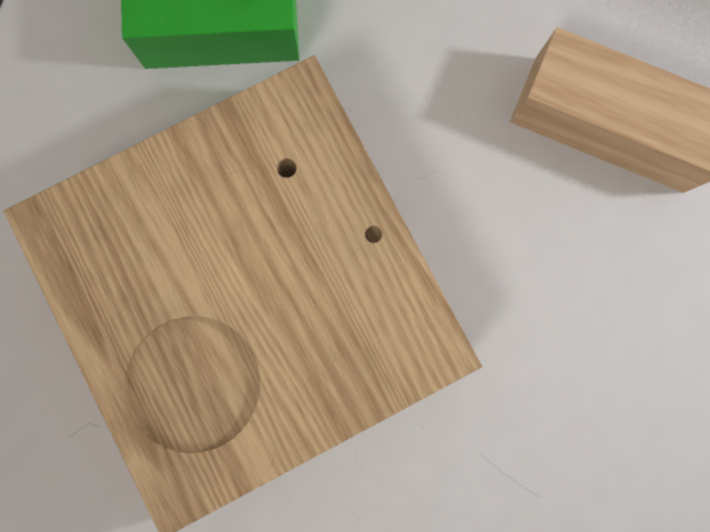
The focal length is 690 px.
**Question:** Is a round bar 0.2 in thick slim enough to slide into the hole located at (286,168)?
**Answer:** yes

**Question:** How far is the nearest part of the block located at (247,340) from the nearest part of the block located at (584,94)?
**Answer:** ~3.0 in

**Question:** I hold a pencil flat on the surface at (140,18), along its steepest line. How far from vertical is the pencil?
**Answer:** ~90 degrees

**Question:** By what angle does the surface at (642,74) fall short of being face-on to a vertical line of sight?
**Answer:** ~0 degrees

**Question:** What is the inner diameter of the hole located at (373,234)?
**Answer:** ~0.3 in

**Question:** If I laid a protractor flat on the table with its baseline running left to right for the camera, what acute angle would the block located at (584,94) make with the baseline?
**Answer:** ~23 degrees

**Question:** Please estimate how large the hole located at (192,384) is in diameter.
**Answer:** ~2.2 in

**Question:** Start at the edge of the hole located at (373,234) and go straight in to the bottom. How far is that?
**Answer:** ~0.3 in

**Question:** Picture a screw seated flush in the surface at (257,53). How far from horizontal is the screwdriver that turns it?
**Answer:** ~0 degrees

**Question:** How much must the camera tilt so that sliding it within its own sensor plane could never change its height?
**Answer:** ~6 degrees

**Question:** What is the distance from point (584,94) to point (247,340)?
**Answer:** ~7.2 in

